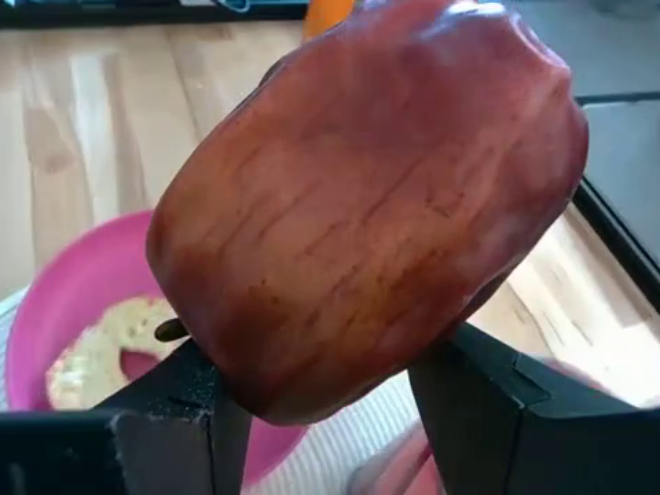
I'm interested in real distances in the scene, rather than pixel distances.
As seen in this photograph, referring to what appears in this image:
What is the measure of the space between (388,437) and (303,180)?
0.900 ft

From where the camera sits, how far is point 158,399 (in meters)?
0.059

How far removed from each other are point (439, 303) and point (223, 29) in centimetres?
51.9

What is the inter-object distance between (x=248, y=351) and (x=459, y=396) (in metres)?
0.038

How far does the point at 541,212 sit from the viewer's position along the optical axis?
72 mm

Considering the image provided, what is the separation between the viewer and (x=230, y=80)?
1.492 ft

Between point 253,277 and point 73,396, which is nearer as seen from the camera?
point 253,277

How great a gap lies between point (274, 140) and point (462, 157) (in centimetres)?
2.8

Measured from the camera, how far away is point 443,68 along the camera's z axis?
6.7 centimetres

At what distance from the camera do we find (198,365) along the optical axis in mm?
70

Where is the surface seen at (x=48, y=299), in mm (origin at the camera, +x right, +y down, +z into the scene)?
(-177, 32, 270)

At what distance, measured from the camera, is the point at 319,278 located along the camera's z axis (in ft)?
0.216

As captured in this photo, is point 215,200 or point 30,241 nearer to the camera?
point 215,200

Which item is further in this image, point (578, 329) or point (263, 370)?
point (578, 329)

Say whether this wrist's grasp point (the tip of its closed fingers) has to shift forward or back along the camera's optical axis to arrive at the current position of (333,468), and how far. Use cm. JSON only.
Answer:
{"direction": "forward", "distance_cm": 17.2}

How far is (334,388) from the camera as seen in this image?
0.070m

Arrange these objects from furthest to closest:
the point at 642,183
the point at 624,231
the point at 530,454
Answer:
the point at 642,183 > the point at 624,231 > the point at 530,454

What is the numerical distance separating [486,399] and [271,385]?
0.110 ft

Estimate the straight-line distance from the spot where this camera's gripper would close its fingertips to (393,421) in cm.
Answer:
22.5

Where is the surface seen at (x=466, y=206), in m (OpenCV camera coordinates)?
(0.020, -0.006, 0.067)

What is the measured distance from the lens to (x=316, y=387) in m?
0.069

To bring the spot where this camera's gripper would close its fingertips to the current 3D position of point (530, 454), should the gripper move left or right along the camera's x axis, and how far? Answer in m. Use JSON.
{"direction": "right", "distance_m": 0.023}

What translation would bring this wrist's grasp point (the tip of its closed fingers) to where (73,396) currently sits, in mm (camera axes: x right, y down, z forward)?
(-150, 66, 135)

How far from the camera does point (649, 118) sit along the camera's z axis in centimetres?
222.2

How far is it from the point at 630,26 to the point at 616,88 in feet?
2.389

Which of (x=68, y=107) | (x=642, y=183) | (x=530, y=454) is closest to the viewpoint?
(x=530, y=454)

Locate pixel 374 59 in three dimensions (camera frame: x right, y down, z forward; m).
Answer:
(0.007, -0.028, 0.068)
